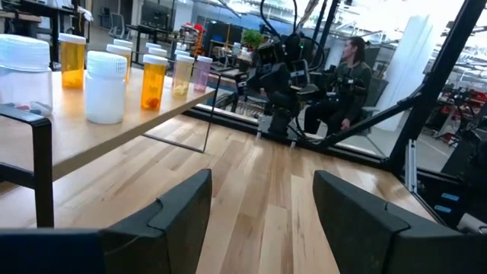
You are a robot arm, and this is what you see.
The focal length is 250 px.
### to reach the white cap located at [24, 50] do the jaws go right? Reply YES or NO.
NO

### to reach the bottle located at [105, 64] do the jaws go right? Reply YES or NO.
NO

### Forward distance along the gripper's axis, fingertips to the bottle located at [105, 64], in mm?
Estimated 121 mm.

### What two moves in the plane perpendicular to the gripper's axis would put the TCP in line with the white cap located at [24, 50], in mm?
You'd move 174 mm left and 55 mm up.

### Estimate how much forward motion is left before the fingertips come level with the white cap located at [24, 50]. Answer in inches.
That'd be 3.8 in.

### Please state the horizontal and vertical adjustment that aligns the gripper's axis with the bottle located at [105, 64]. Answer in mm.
You'd move 130 mm left and 44 mm up.

